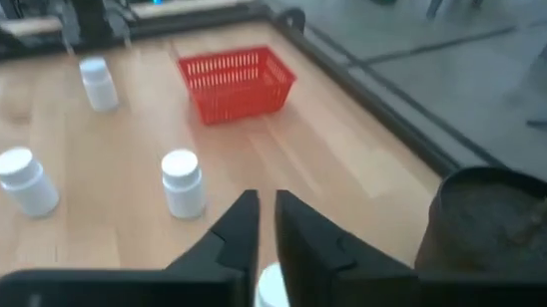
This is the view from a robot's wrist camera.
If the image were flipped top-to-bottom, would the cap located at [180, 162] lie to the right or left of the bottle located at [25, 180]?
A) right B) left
A
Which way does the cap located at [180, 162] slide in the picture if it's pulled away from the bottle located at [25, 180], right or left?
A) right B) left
A
